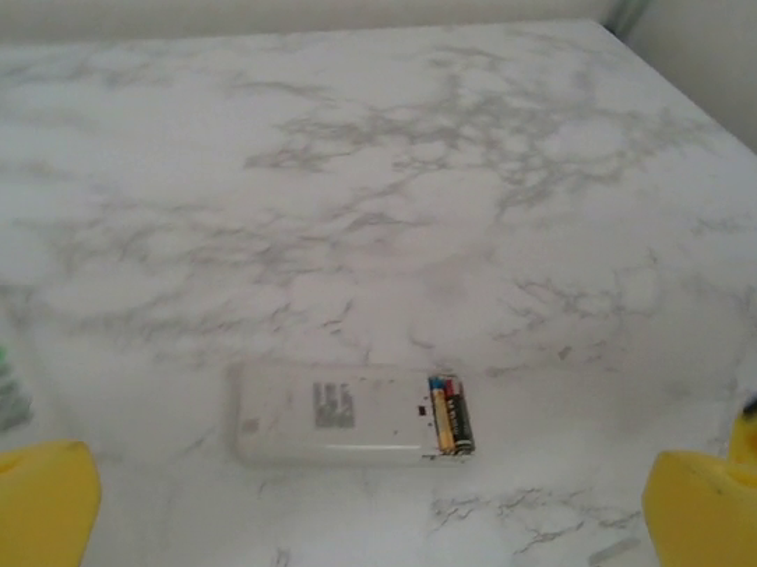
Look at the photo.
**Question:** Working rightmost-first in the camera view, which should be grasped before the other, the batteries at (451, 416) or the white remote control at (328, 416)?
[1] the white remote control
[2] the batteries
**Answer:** 2

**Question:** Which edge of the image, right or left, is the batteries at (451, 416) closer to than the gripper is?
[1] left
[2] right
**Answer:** 2

